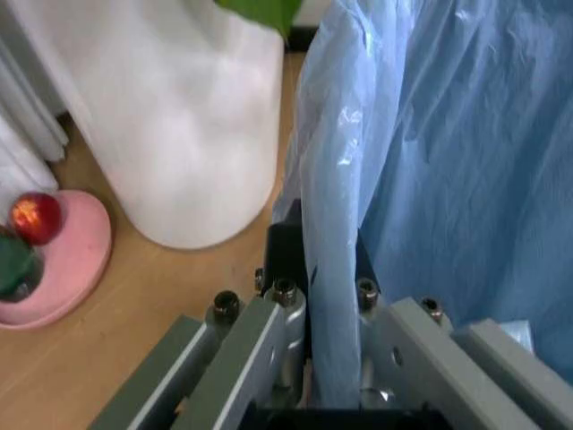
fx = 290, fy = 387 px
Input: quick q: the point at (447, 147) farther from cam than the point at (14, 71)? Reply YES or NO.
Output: NO
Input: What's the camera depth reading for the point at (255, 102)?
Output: 42.1 centimetres
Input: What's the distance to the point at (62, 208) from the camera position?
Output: 56.4 centimetres
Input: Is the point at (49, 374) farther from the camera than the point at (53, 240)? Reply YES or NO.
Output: NO
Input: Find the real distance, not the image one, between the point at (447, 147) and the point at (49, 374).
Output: 59.0 centimetres
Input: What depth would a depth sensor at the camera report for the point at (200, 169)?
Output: 43.5 centimetres
